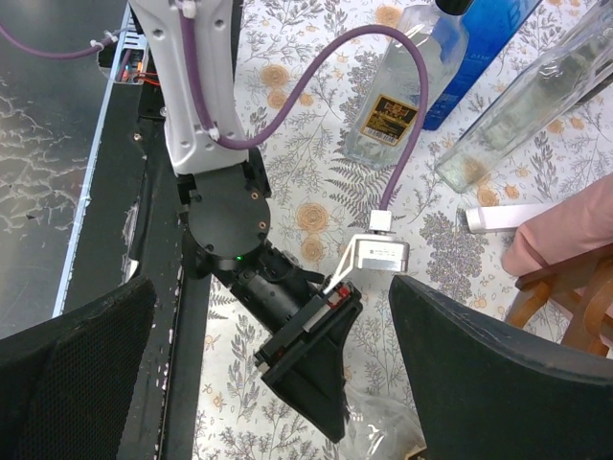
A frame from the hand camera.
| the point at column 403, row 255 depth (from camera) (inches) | 13 |
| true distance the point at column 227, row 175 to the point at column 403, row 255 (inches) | 6 |
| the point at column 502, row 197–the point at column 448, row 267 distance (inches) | 5 |
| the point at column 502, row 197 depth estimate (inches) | 22 |
